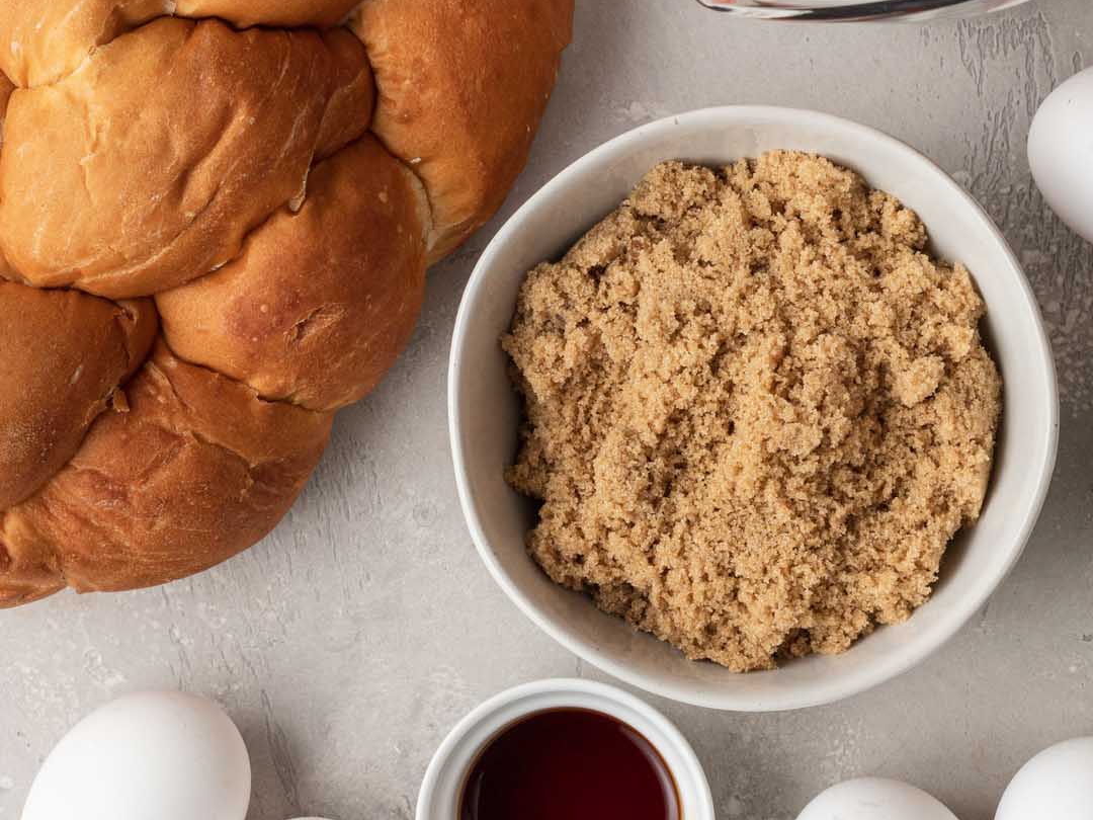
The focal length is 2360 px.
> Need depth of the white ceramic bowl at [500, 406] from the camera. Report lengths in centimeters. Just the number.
46.1
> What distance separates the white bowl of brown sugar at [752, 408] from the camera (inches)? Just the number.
17.1
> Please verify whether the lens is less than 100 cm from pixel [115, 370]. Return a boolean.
true
